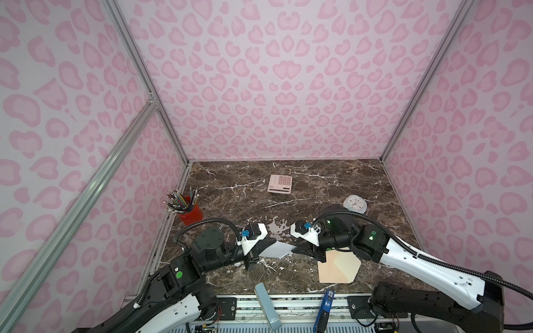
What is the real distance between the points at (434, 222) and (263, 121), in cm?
90.9
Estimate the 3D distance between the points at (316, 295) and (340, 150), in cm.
78.2
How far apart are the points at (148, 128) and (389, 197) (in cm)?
121.1
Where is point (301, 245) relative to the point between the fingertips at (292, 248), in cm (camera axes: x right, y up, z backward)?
2.4, 2.3, 4.6
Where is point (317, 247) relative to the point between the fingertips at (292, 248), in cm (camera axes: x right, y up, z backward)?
6.4, 2.9, 7.9
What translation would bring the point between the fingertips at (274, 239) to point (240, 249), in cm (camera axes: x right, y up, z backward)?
-9.0, -0.3, 7.0
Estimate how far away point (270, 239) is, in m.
0.59
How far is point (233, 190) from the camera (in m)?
1.10
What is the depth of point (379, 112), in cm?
104.3
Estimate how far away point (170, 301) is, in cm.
45.9
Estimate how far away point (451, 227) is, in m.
0.82
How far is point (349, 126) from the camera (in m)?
1.10
